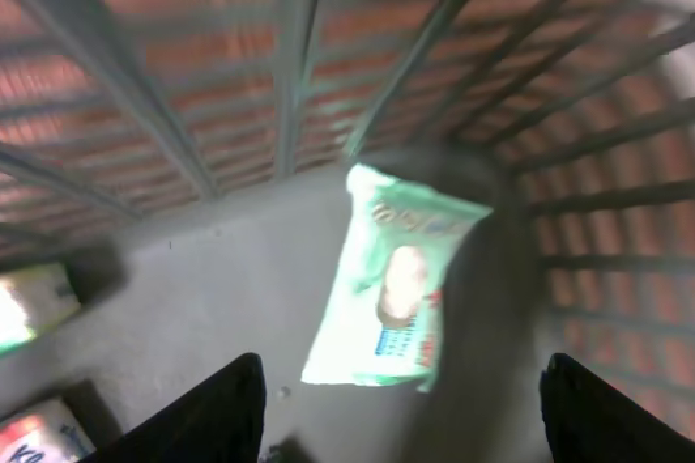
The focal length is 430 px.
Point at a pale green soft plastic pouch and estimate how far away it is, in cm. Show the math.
Location: (375, 349)
Endpoints: (357, 383), (422, 184)
Size in the image = √((422 − 357)² + (383 − 184)²) = 209 px
Real size ≈ 12.1 cm
Depth = focal length × real size ÷ size in the image = 430 × 12.1 ÷ 209 = 24.9 cm
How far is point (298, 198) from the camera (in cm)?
24.0
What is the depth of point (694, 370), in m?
0.203
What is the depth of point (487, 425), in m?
0.274
